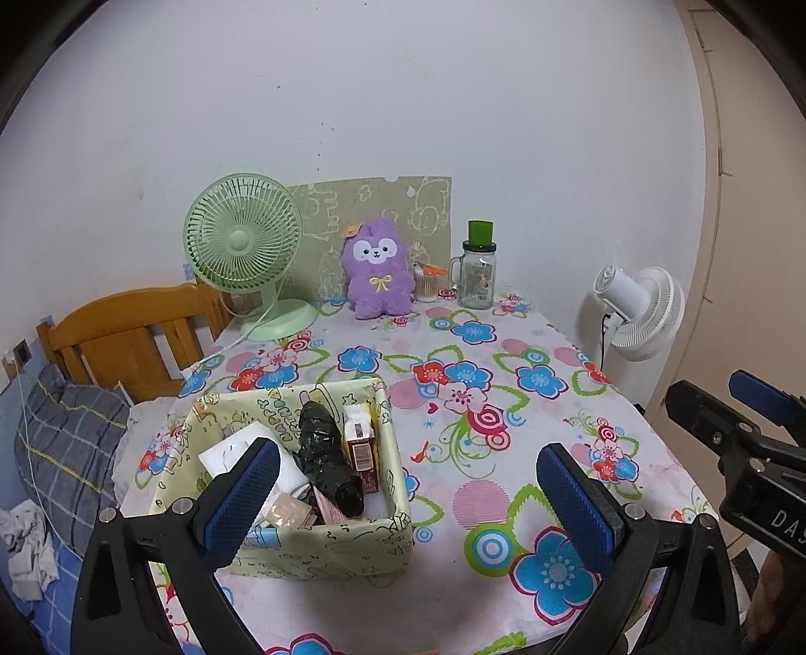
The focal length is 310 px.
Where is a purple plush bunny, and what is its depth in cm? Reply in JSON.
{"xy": [374, 275], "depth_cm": 60.8}
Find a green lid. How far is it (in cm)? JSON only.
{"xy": [480, 233], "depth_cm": 58.4}
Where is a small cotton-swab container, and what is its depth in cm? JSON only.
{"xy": [427, 285], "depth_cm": 67.8}
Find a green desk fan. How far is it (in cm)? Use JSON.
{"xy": [245, 252], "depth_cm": 44.1}
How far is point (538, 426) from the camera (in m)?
0.35
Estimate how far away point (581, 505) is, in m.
0.07
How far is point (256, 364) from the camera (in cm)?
50.2
